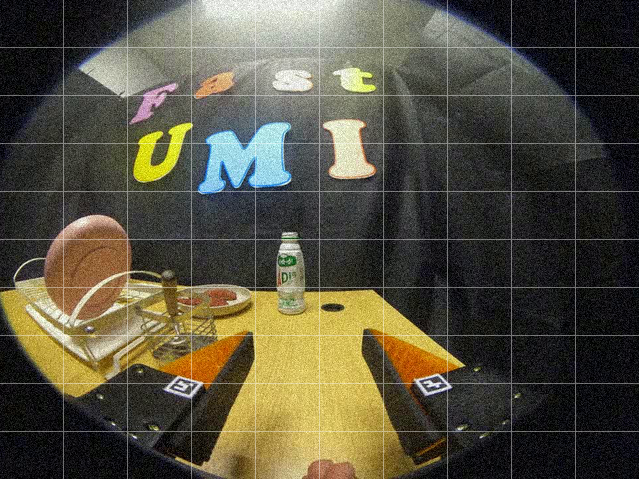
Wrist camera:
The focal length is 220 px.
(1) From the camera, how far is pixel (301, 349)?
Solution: Seen from the camera, pixel (301, 349) lies at a depth of 28.1 centimeters.
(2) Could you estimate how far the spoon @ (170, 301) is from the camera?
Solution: Measured from the camera, the spoon @ (170, 301) is 18.0 centimeters away.
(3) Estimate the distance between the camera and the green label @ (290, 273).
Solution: The green label @ (290, 273) is at a depth of 44.7 centimeters.
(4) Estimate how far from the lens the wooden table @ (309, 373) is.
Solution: The camera sees the wooden table @ (309, 373) at a depth of 21.6 centimeters.
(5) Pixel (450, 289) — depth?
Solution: Pixel (450, 289) appears at a camera distance of 61.2 centimeters.
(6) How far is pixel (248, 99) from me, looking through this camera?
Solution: The depth at pixel (248, 99) is 67.0 centimeters.
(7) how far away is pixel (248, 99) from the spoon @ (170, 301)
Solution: The estimated distance from pixel (248, 99) to the spoon @ (170, 301) is 88.5 centimeters.
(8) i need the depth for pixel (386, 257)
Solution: Relative to the camera, pixel (386, 257) sits at a depth of 68.5 centimeters.
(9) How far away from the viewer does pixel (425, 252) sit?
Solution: Pixel (425, 252) lies at roughly 69.0 centimeters from the camera.
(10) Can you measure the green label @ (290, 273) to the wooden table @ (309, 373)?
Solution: The Euclidean distance from the green label @ (290, 273) to the wooden table @ (309, 373) measures 25.8 centimeters.
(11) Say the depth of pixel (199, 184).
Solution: The estimated depth of pixel (199, 184) from the camera is 66.0 centimeters.
